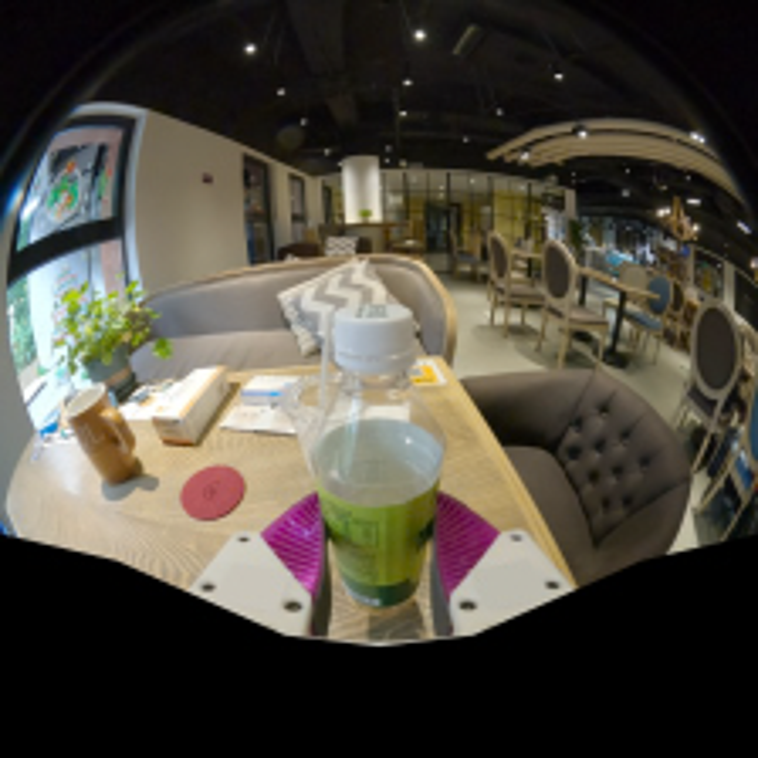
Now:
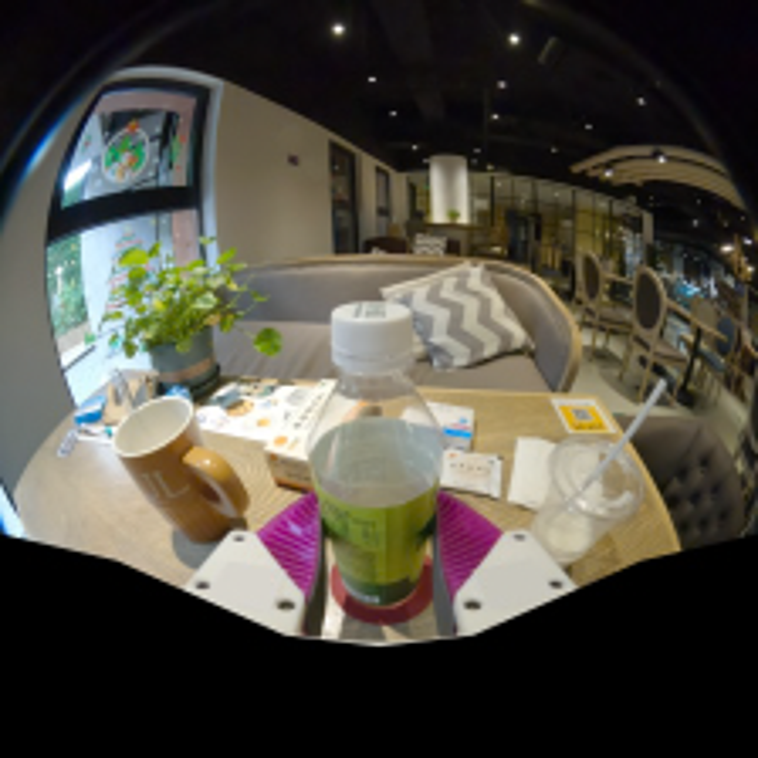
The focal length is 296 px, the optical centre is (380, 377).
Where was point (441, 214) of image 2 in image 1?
[354, 215]
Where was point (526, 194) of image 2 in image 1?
[442, 186]
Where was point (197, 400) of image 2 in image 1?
[121, 401]
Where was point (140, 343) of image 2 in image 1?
[79, 362]
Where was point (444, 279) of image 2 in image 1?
[331, 277]
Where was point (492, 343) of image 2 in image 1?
hidden
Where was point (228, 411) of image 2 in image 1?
[140, 404]
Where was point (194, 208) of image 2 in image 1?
[119, 238]
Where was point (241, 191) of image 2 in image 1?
[159, 216]
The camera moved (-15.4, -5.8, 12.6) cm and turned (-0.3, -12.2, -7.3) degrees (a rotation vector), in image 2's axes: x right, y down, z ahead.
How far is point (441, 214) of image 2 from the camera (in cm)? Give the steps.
Same point in image 1: (354, 215)
Lens distortion: too large to triangulate
Depth ≈ 437.2 cm
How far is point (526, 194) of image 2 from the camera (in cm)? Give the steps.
Same point in image 1: (442, 186)
Lens distortion: too large to triangulate
Depth ≈ 462.2 cm
